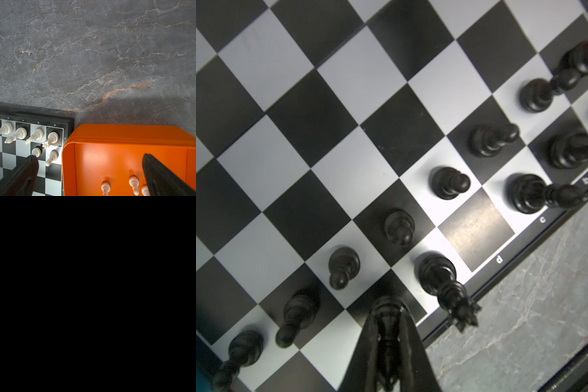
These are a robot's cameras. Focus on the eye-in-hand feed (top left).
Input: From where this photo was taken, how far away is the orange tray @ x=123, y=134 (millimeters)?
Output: I'd say 156 mm.
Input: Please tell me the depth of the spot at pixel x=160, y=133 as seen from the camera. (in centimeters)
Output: 15.6 cm from the camera.
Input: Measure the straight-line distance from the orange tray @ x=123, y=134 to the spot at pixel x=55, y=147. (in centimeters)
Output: Roughly 12.2 cm in a straight line.
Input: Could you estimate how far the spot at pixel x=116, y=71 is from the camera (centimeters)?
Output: Its depth is about 18.3 cm.
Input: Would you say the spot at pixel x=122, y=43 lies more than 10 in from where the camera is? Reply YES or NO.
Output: NO
